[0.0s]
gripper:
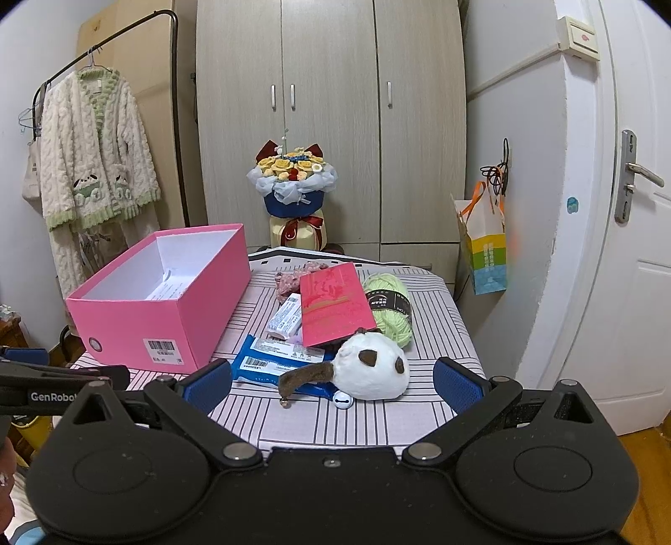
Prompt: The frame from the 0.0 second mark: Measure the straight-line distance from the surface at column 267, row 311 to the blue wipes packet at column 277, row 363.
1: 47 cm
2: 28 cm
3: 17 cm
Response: 3

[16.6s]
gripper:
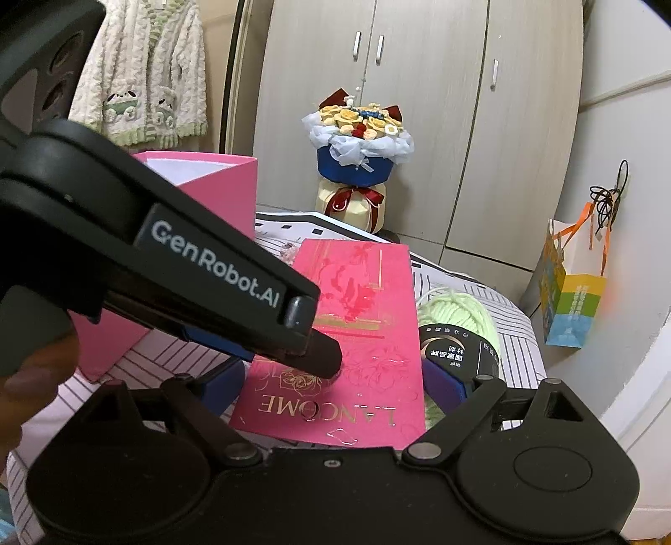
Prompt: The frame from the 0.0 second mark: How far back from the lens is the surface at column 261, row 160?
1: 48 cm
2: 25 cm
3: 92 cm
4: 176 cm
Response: 3

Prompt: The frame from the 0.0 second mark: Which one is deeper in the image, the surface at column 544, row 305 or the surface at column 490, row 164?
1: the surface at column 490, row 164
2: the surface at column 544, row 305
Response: 1

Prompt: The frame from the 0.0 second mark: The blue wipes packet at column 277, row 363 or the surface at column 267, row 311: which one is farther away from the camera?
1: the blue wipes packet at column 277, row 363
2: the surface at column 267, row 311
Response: 2

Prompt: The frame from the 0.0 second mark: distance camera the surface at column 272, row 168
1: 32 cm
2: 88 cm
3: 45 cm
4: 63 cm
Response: 2

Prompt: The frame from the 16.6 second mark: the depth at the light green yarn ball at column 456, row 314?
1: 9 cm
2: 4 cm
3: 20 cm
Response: 3

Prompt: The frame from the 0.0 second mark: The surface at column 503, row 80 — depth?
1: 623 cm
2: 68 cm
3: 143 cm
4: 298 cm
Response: 2

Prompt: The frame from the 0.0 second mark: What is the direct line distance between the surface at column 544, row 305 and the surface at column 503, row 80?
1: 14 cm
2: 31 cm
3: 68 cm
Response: 3

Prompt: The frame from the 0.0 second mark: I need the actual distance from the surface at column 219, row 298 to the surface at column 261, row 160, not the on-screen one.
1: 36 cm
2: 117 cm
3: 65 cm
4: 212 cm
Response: 3

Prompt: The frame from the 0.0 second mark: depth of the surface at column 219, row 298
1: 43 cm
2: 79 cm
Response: 1

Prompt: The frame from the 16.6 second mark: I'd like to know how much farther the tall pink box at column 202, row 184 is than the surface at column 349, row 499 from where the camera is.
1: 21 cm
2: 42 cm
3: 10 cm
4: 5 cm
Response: 1

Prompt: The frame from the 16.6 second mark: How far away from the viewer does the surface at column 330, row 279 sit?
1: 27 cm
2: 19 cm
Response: 2

